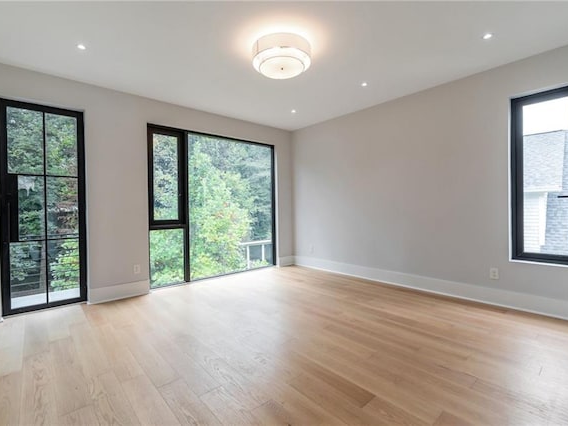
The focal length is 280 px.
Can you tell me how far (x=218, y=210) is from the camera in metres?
5.96

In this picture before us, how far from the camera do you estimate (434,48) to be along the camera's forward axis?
286 centimetres

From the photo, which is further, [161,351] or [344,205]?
[344,205]

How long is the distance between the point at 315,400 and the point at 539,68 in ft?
12.9

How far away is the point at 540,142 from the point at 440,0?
6.82 feet

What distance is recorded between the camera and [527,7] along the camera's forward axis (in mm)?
2311

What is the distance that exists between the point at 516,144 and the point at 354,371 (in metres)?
3.16

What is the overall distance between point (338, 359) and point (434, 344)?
89 cm

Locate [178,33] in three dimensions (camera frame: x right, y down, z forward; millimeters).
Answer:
(-954, -1615, 2473)

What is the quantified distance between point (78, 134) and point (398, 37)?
12.6 ft

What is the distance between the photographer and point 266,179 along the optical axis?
5.78 m

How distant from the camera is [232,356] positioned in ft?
7.27

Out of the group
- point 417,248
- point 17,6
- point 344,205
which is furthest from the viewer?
point 344,205

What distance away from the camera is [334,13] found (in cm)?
228

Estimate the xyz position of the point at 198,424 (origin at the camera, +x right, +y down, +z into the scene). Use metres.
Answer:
(-0.47, 1.16, 1.51)

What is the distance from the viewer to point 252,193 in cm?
596

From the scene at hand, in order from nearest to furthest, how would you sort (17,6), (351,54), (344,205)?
(17,6)
(351,54)
(344,205)

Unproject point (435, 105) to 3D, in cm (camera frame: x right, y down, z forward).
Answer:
(203, -144, 381)

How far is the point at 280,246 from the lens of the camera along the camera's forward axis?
5.70m

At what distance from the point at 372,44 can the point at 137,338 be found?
3.56m

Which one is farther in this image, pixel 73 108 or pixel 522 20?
pixel 73 108

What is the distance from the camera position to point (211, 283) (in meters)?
4.35

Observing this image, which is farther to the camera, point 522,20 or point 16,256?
point 16,256
